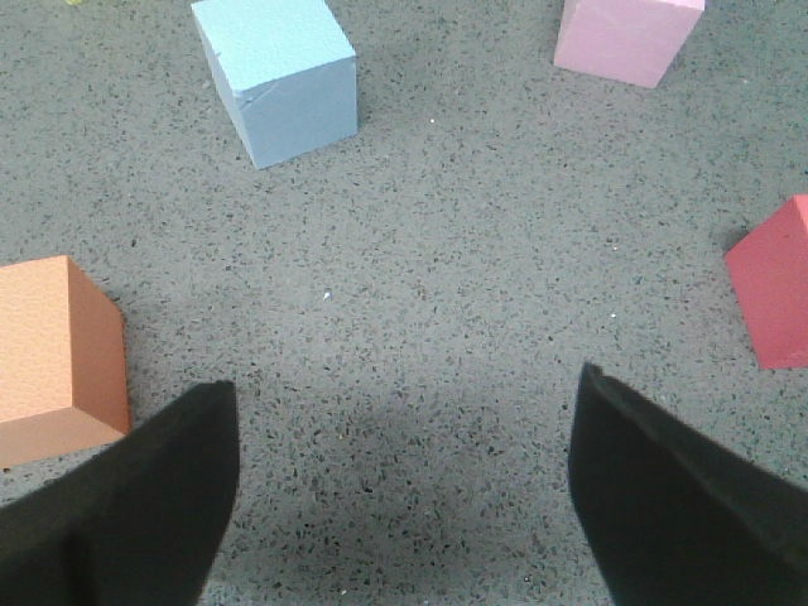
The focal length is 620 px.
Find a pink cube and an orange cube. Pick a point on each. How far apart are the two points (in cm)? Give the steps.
Pink cube: at (626, 41), depth ~ 34.6 cm
Orange cube: at (63, 365), depth ~ 22.0 cm
Gap in the image plane ~ 29.2 cm
Depth gap = 34.6 - 22.0 = 12.6 cm
Distance = sqrt(gap in the image plane**2 + depth gap**2) = sqrt(29.2**2 + 12.6**2) = 31.8 cm
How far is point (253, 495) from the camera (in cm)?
26.2
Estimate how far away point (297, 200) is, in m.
0.325
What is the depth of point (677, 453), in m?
0.081
